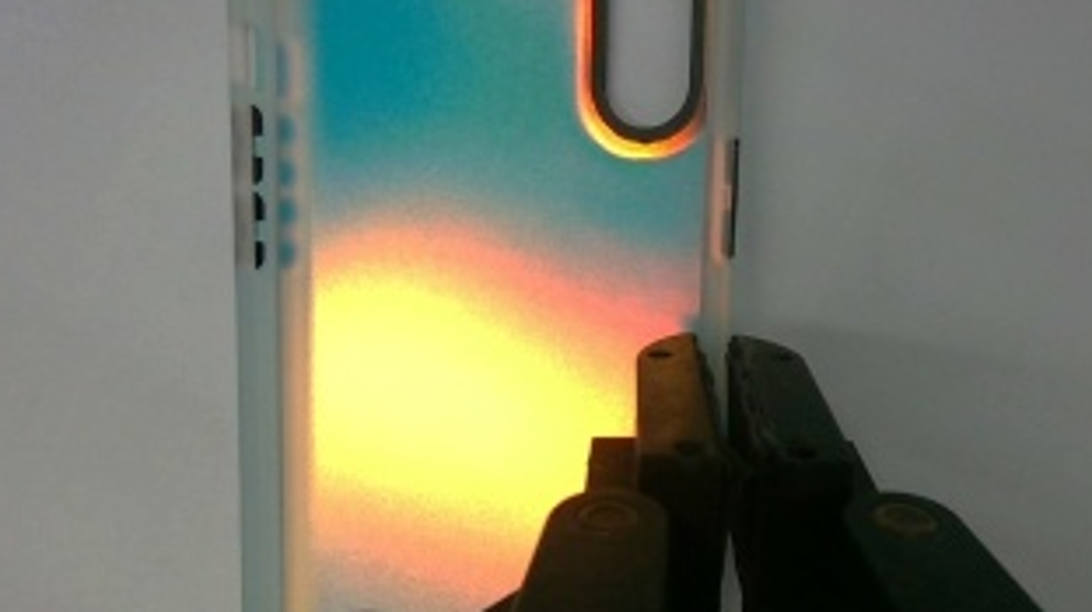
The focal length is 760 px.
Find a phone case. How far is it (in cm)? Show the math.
Pixel: (484, 229)
Opposite edges: (239, 307), (726, 307)
Size in the image = 726 - 239 = 487 px
Real size ≈ 8.0 cm
Depth = focal length × real size / size in the image = 760 × 8.0 / 487 = 12.5 cm
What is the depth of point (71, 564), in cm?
13.7
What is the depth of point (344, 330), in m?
0.12
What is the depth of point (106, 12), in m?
0.12
